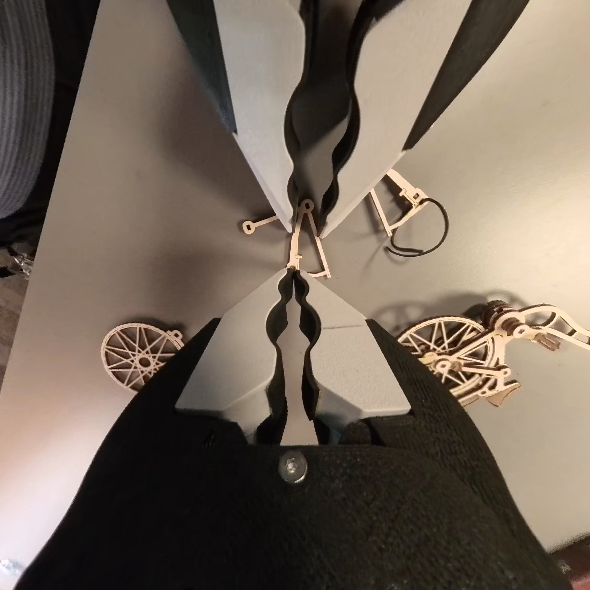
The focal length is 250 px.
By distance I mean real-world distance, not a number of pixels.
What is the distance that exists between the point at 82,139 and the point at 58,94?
93mm

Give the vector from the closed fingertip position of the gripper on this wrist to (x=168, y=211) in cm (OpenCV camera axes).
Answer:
(-7.8, -3.8, 0.0)

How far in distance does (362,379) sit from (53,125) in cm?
28.8

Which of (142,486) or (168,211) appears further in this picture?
(168,211)

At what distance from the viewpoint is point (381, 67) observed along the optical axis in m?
0.07

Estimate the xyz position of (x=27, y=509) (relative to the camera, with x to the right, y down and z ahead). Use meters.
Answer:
(-0.283, 0.227, 0.262)

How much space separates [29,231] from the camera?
273 millimetres

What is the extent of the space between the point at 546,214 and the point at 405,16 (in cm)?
14.3

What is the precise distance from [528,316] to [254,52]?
20.5 cm

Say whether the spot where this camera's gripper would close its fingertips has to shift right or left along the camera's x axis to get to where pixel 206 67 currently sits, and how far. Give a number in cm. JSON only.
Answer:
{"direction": "left", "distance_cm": 2.7}

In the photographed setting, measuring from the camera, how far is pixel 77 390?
0.20m

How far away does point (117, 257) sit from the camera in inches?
6.50

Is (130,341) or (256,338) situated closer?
(256,338)

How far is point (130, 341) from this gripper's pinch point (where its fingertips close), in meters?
0.13

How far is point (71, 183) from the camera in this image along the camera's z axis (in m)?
0.15

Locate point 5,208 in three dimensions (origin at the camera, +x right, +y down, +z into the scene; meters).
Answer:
(-0.258, -0.077, 0.221)

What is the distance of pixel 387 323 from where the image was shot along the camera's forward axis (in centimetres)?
17.2

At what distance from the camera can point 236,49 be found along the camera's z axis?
7.3 cm

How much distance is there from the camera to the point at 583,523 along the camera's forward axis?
228 mm

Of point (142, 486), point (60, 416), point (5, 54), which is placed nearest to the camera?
point (142, 486)

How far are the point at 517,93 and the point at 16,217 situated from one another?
41.5 centimetres

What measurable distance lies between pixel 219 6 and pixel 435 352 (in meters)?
0.18

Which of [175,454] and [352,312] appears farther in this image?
[352,312]

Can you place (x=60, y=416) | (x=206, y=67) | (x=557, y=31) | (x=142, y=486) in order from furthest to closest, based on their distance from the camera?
1. (x=60, y=416)
2. (x=557, y=31)
3. (x=206, y=67)
4. (x=142, y=486)

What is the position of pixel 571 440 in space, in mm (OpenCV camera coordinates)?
(220, 116, 197)

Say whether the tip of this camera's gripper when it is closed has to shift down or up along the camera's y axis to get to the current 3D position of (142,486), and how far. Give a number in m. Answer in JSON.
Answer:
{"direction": "down", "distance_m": 0.050}

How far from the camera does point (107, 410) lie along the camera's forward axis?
211mm
